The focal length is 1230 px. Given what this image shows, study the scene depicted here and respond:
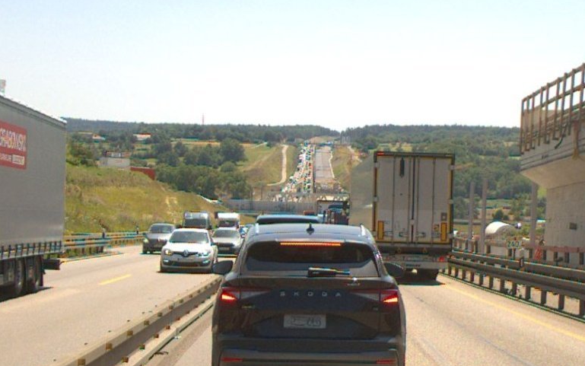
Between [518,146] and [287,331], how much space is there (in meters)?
38.4

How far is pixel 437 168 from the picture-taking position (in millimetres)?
39106

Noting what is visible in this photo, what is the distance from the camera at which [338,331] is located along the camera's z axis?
10.5 metres

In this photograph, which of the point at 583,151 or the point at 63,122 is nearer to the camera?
the point at 63,122

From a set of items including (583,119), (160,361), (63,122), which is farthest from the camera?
(583,119)

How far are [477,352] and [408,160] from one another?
22.9 m

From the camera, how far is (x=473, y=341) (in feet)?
59.8

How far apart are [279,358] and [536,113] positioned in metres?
39.2

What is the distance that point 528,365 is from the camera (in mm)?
14748

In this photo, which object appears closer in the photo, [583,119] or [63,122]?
[63,122]

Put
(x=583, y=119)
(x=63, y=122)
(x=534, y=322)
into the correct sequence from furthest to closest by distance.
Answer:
1. (x=583, y=119)
2. (x=63, y=122)
3. (x=534, y=322)

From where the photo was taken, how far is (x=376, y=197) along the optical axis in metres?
39.0

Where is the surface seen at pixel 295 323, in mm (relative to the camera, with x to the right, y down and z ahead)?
(24, 1150, 10468)

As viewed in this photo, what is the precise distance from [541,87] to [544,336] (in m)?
25.9

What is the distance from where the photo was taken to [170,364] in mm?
14306

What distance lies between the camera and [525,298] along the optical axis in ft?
99.7

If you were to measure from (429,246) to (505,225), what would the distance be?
5.00m

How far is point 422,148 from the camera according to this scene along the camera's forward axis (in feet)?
130

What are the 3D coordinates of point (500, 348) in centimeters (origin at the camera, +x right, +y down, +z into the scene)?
(290, 221, 1700)

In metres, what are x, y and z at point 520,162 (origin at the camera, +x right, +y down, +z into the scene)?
(8.98, -0.77, 48.22)

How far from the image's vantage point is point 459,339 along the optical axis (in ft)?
60.3

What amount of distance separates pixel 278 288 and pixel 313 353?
23.9 inches
